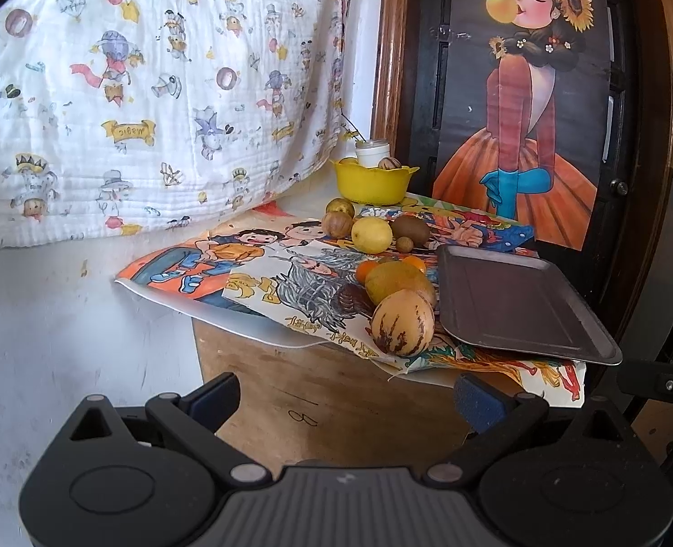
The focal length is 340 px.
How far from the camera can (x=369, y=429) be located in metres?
0.433

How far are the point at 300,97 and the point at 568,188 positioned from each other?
0.923 meters

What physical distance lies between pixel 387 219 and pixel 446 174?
0.511 metres

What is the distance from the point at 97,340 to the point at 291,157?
482 millimetres

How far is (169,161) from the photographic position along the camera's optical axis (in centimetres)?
35.4

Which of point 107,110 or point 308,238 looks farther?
point 308,238

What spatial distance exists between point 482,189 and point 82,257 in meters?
1.103

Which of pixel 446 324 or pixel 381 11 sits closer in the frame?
pixel 446 324

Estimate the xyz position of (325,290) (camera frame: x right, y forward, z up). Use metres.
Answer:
(-0.011, 0.342, -0.017)

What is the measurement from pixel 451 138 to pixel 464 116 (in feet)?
0.301

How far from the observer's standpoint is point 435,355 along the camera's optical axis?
26.3cm

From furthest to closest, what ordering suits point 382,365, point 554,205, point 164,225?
point 554,205 > point 164,225 > point 382,365

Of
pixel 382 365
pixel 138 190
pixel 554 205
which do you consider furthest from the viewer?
pixel 554 205

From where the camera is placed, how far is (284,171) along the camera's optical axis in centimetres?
62.7

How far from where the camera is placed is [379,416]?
417mm

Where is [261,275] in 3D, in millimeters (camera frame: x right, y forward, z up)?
(-78, 343, -1)

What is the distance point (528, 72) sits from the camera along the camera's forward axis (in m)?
0.824

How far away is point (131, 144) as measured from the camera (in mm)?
297

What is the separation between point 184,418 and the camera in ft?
0.250

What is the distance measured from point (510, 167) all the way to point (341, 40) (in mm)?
678

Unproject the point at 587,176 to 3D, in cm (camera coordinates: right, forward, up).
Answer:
(85.1, 87.3, 34.9)

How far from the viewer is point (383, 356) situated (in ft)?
0.824

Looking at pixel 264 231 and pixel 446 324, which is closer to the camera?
pixel 446 324
